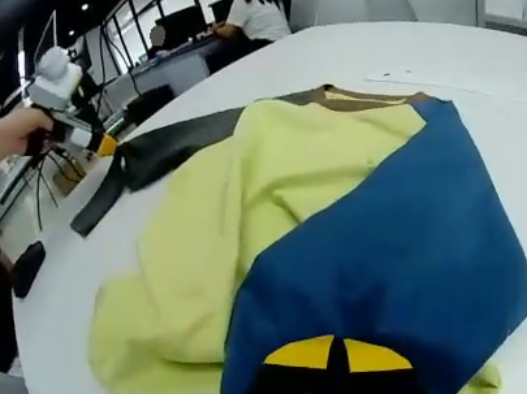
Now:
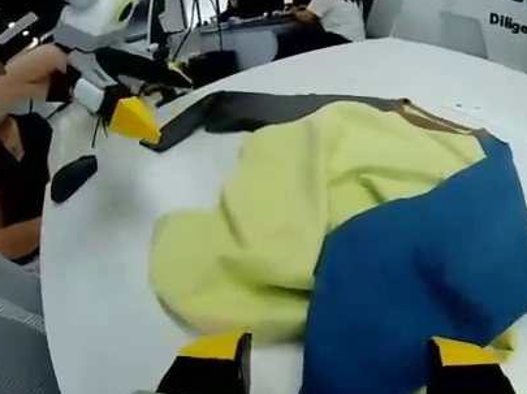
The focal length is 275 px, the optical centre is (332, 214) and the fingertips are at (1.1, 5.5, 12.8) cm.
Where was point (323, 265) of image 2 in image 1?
[234, 326]
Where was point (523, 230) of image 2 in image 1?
[489, 208]
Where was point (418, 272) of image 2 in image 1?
[346, 307]
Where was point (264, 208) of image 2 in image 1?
[176, 264]
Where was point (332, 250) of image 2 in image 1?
[242, 303]
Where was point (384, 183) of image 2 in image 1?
[301, 196]
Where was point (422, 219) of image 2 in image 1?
[347, 228]
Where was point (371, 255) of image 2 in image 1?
[285, 301]
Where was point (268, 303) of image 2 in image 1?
[193, 378]
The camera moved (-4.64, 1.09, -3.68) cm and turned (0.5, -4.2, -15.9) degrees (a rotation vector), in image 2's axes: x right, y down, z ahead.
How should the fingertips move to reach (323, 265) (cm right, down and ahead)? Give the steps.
Match in image 1: (234, 326)
Lens distortion: too large to triangulate
Depth by eye: about 15.7 cm
Right of the camera = (x - centre x) * depth / focal length = (323 - 332) * 15.7 / 275 = -0.5 cm
Down from the camera = (y - centre y) * depth / focal length = (265 - 214) * 15.7 / 275 = 2.9 cm
Offset = (right, down, depth) - fingertips = (-0.5, 2.9, 15.7) - (1.1, 5.5, 12.8) = (-1.6, -2.6, 2.9) cm
Between the fingers? no
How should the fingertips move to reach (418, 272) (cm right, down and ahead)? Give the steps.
Match in image 1: (346, 307)
Lens distortion: small
Without the rotation = (346, 307) rotated by (-0.5, 4.2, 15.9) degrees = (340, 313)
Parallax in x = 340 - 418 = -78 px
Pixels from centre = 340 - 332 = 8 px
Depth = (focal length * move right - pixels from centre * move ahead) / parallax = (275 * (-4.64) - 8 * (-3.68)) / (-78) = (-1276 - (-29.44)) / (-78) = -1246.56 / (-78) = 16.0 cm
Right of the camera: about 5.3 cm
Down from the camera: about 3.6 cm
Offset = (right, down, depth) - fingertips = (5.3, 3.6, 16.0) - (1.1, 5.5, 12.8) = (4.2, -1.9, 3.2) cm
Between the fingers? no
